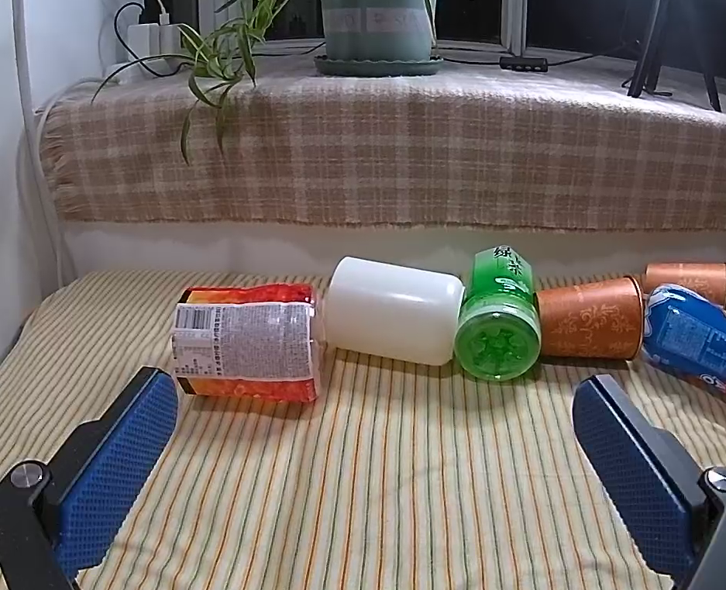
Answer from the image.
Q: Can you tell how far pixel [560, 3] is from the camera? (in cm) Roughly is fine. Don't use digits.
A: Ninety-six centimetres
Q: How far is pixel [186, 377] to pixel [455, 15]? (in cm) Roughly is fine. Don't use digits.
A: One hundred ten centimetres
Q: For pixel [455, 15] and pixel [42, 222], how much farther from the camera is the first? (in cm) Roughly is fine. Don't use digits.
A: Fifty-six centimetres
Q: Determine the distance from pixel [164, 291] to pixel [42, 222]. (in cm) Roughly is fine. Don't use digits.
A: Eighteen centimetres
Q: How far into the scene is pixel [186, 377], counting from the camera? (in cm) Roughly is fine. Don't use digits.
A: Thirty centimetres
Q: Which is nearer in depth, pixel [450, 17] or pixel [164, 291]?
A: Pixel [164, 291]
Q: depth of pixel [445, 38]
(in cm) Roughly is fine. Don't use digits.
A: One hundred six centimetres
